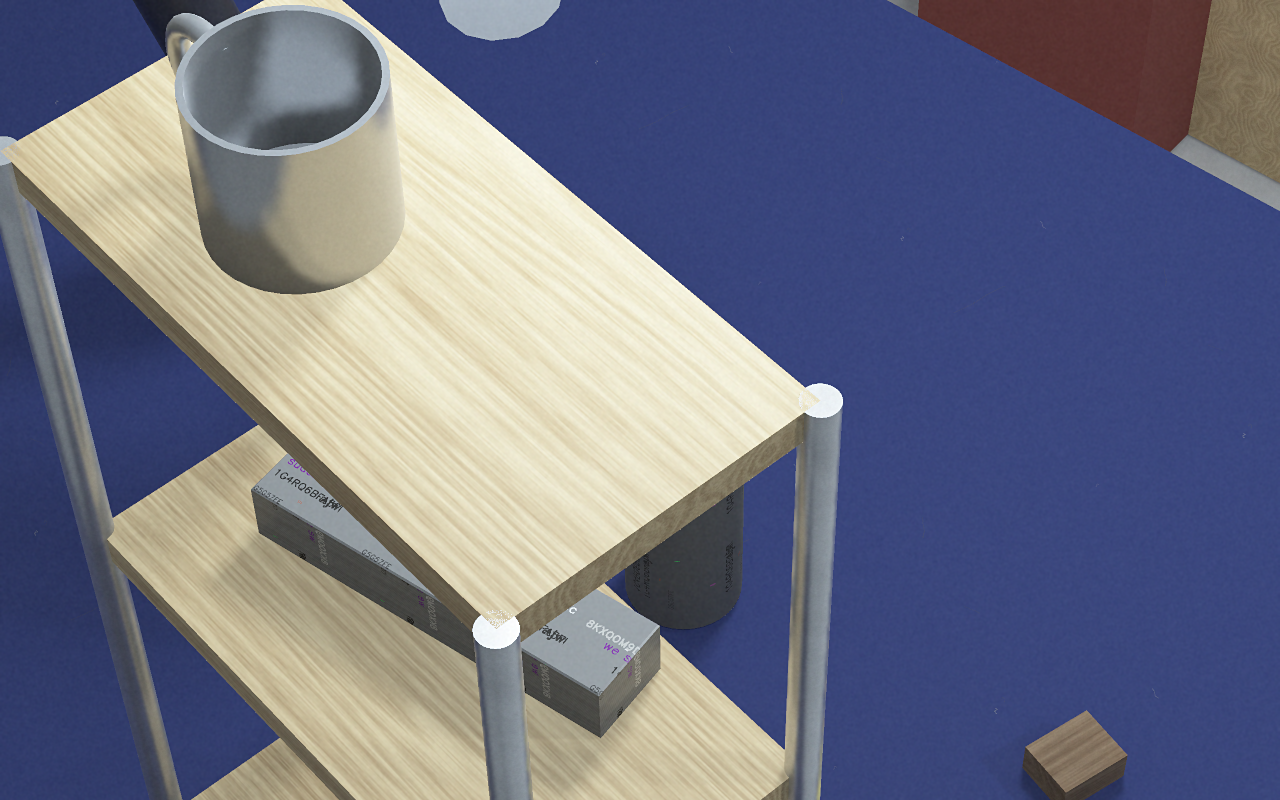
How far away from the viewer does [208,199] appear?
3.711 feet

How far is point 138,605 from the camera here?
169.9cm

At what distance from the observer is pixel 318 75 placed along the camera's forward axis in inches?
46.03

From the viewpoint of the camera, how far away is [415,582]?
4.371 ft

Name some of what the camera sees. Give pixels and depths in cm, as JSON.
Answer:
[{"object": "block", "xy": [1074, 759], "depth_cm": 160.0}]

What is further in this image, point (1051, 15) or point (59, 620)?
point (1051, 15)

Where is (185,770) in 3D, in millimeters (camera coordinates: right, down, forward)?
(-246, 201, 1628)

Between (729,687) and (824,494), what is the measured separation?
526mm

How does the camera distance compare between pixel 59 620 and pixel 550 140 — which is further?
pixel 550 140

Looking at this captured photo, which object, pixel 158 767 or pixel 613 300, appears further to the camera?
pixel 158 767

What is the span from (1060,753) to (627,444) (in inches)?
22.66

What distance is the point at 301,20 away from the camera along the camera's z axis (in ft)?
3.765

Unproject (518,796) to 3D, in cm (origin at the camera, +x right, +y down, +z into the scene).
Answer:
(-4.5, 14.8, 112.1)

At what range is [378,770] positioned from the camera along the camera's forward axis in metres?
1.310

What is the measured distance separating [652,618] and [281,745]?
219 mm

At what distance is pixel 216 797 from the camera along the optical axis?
5.238 ft

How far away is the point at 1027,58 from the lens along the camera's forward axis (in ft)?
9.323

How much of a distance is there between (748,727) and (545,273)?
0.875 feet
